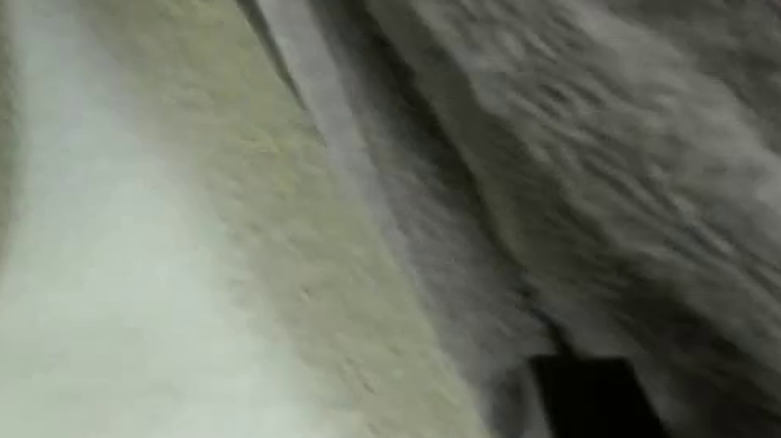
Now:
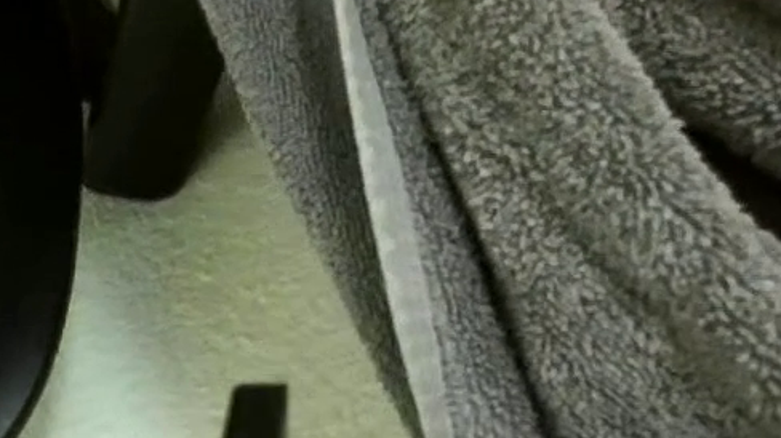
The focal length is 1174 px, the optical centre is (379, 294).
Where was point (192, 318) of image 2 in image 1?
out of view
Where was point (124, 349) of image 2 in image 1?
[71, 27]
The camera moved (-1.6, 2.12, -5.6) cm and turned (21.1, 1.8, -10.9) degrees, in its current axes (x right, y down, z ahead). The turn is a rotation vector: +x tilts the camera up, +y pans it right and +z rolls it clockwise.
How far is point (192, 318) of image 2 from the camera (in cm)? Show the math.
Match in image 1: out of view, so can't triangulate
Depth ≈ 51.8 cm
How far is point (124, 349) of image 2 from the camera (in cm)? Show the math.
Match in image 1: (71, 27)
Lens distortion: small
Without the rotation = (71, 27) rotated by (-21.1, -1.8, 10.9) degrees = (53, 406)
Disparity in x = 53 − 124 = -71 px
Pixels from centre = 53 − 379 = -326 px
Depth = (focal length × move right − pixels from centre × move ahead) / disparity = (1174 × (-1.6) − (-326) × (-5.6)) / (-71) = (-1878.4 − 1825.6) / (-71) = -3704 / (-71) = 52.2 cm
